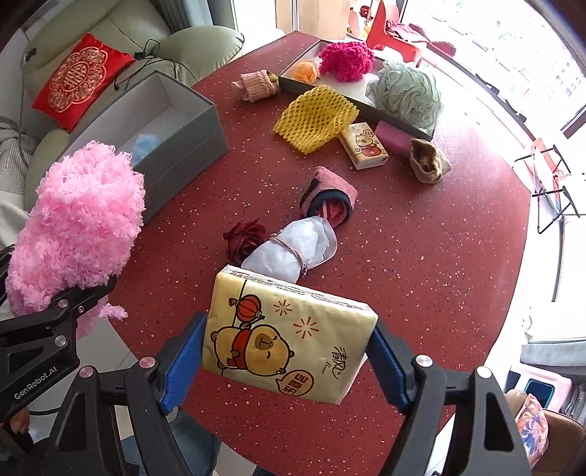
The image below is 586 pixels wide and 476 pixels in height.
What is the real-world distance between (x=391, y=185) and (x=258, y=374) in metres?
0.319

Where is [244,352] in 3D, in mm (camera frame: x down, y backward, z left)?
(50, -93, 21)

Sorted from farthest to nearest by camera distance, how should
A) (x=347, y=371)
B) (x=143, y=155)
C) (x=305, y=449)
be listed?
1. (x=143, y=155)
2. (x=305, y=449)
3. (x=347, y=371)

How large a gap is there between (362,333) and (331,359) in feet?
0.061

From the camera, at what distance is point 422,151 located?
0.294m

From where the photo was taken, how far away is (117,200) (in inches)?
3.64

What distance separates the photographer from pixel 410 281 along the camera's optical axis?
28.3 cm

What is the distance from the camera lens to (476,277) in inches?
11.24

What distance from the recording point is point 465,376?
59 mm

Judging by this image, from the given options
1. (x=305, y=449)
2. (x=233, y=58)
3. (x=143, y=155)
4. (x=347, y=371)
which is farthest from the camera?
(x=233, y=58)

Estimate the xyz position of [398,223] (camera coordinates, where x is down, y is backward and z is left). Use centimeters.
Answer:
(-2.2, -30.7, -14.9)

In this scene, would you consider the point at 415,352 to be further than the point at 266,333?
Yes

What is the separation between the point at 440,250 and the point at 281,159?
272mm

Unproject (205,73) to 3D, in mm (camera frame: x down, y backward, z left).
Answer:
(-545, -584, 277)

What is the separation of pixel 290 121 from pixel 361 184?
0.148m

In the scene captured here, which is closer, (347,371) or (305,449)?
(347,371)

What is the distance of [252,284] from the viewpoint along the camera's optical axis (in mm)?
94

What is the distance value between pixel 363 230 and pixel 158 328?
306 millimetres

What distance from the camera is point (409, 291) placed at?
0.280m

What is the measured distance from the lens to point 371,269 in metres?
0.287

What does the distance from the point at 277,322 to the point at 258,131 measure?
334 mm

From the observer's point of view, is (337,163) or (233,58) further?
(233,58)

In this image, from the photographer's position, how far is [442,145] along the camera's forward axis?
359mm
